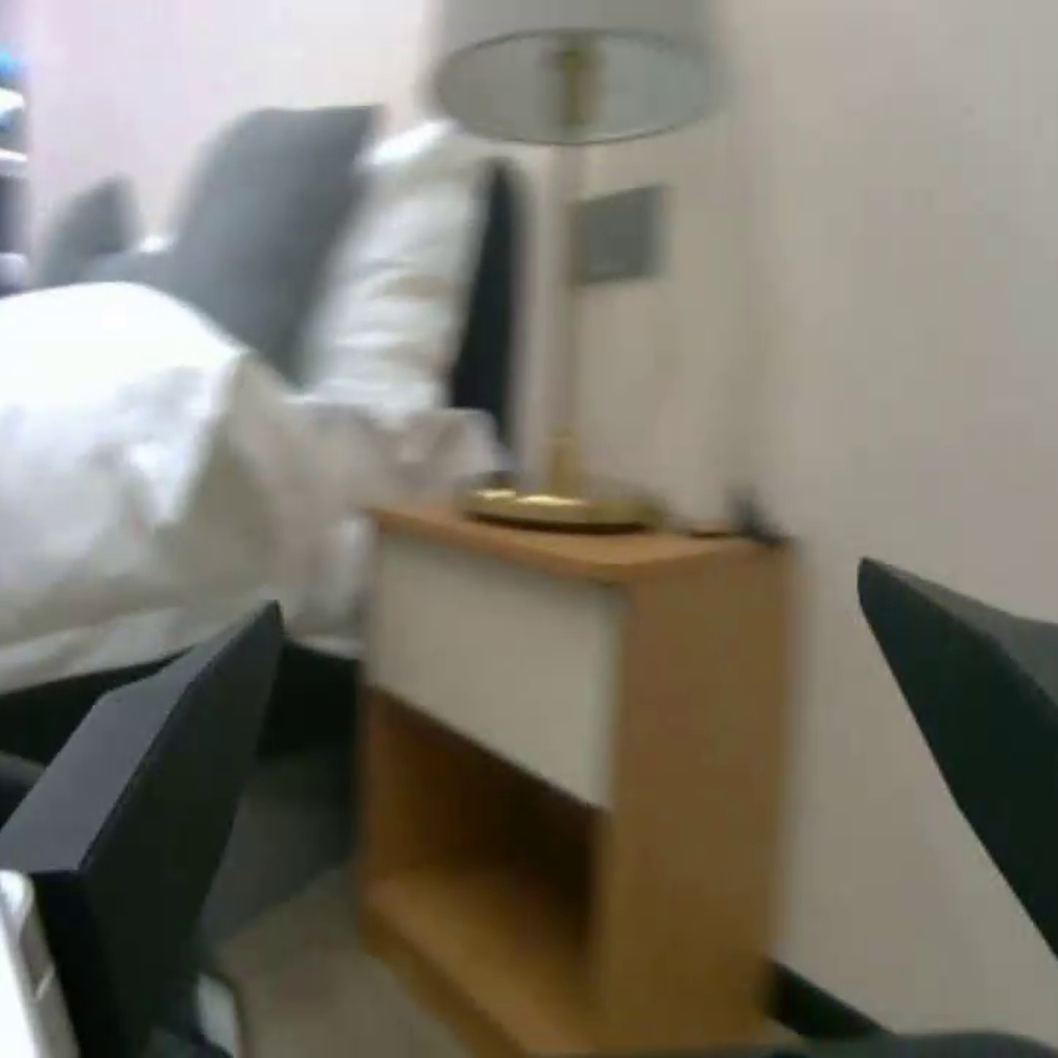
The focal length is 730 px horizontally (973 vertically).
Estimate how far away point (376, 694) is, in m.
0.88
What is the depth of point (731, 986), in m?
0.77
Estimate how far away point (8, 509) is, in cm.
63.6
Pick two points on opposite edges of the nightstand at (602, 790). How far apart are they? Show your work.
Physical size ≈ 48.6 cm
Edges: (363, 777), (777, 801)
Size in the image = √((777 - 363)² + (801 - 777)²) = 415 px
